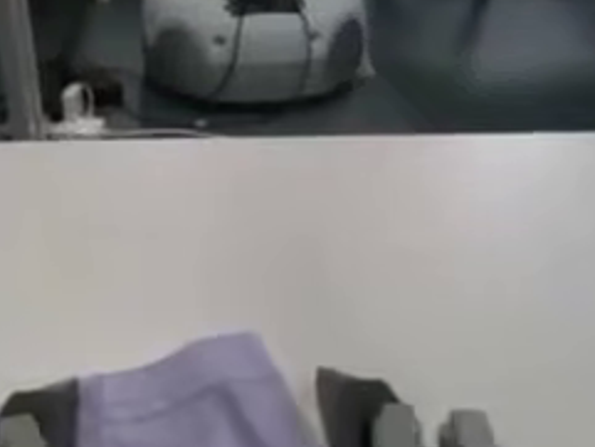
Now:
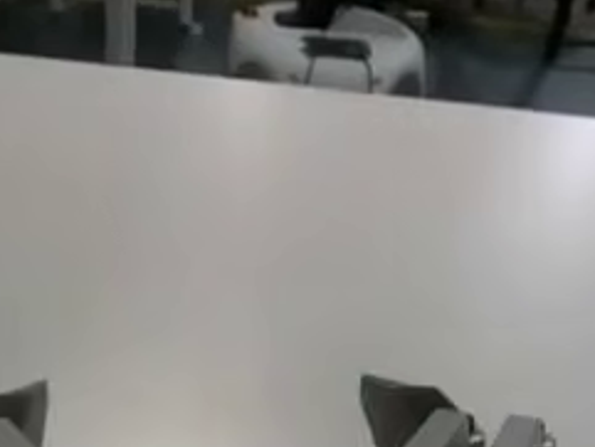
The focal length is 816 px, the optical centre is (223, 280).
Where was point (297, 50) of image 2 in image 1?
[221, 9]
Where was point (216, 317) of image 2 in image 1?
out of view
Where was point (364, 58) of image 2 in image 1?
[297, 9]
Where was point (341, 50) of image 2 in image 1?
[271, 3]
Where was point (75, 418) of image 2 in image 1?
out of view
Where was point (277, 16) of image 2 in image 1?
out of view
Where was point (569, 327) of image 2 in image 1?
out of view
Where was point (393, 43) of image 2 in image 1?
out of view
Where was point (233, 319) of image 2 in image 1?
out of view
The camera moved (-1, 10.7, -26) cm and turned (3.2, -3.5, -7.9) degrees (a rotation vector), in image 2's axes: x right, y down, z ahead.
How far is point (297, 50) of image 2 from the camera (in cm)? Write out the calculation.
Match in image 1: (221, 9)
Lens distortion: small
Without the rotation = (221, 9) rotated by (-3.2, 3.5, 7.9) degrees = (304, 64)
Disparity in y = 64 - 50 = 14 px
Pixels from centre = 64 - 280 = -216 px
Depth = (focal length × move down - pixels from centre × move ahead) / disparity = (816 × 10.7 - (-216) × (-26)) / 14 = (8731.2 - 5616) / 14 = 3115.2 / 14 = 222.5 cm
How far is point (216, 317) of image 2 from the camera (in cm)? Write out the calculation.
Match in image 1: out of view, so can't triangulate
Depth ≈ 37.4 cm
